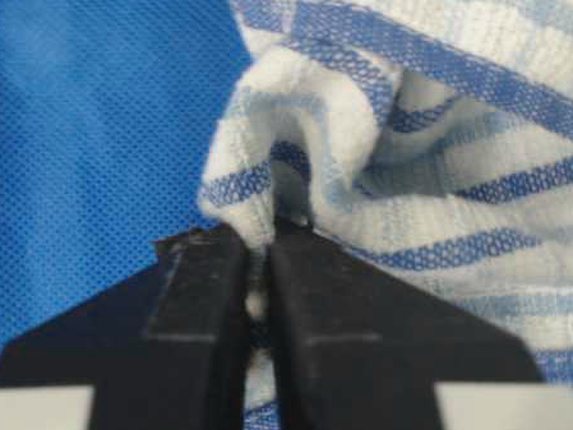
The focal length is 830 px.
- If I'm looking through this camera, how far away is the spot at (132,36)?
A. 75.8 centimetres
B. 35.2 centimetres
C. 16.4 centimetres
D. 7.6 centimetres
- C
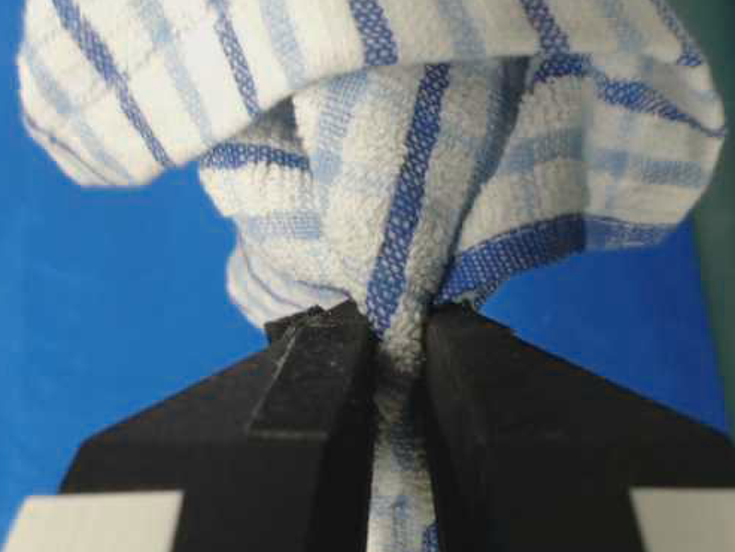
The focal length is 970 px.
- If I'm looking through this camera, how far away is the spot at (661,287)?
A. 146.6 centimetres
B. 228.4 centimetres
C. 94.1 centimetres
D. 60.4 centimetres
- D
